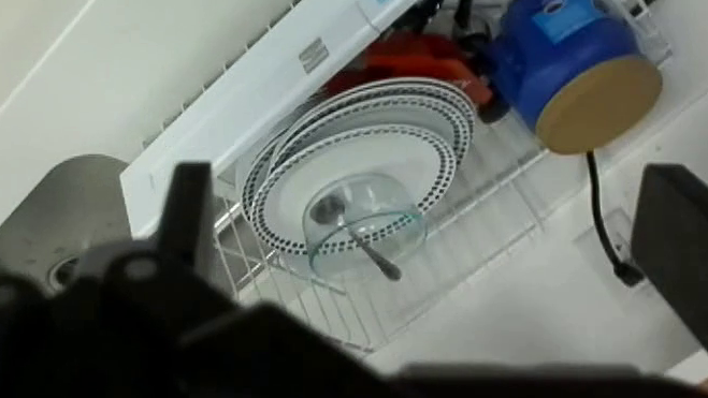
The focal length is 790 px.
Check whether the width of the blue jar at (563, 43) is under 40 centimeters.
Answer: Yes.
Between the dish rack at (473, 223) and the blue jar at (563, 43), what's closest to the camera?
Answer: blue jar
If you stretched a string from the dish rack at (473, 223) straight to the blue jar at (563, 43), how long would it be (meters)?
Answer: 0.33
